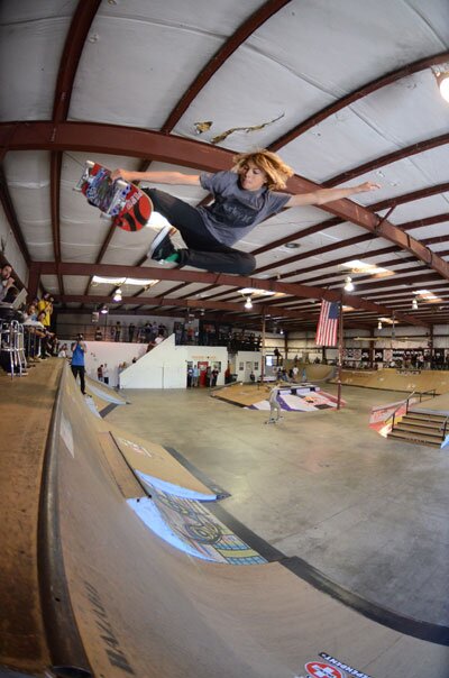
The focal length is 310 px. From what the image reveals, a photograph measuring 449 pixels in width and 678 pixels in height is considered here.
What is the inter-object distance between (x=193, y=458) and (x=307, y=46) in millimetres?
6039

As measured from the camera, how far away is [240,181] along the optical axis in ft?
6.31

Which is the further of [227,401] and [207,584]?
[227,401]

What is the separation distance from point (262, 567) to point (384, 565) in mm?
1259

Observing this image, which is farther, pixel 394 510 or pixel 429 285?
pixel 429 285

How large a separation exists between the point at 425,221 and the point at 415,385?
46.7ft

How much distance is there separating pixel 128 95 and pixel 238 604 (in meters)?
4.60

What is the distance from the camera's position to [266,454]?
6.43 m

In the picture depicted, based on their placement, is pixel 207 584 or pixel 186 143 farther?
pixel 186 143

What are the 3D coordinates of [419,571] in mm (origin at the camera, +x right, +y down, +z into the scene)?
(1865, 2230, 2973)

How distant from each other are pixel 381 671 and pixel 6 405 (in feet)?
9.36

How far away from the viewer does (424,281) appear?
34.9ft

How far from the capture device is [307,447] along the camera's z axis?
7.00 meters

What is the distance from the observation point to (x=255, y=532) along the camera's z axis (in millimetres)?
3580

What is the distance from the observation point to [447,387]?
626 inches

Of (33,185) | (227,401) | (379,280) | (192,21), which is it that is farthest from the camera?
(227,401)

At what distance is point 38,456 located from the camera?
1.33 metres

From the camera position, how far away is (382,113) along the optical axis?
3.38 metres

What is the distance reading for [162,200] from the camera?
1916 mm

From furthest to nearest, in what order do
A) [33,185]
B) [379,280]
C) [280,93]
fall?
[379,280], [33,185], [280,93]

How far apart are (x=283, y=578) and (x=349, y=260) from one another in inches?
323

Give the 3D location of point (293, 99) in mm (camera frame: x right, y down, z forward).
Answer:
(720, -2499, 3236)

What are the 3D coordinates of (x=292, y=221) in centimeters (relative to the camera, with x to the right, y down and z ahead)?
(140, -242, 641)
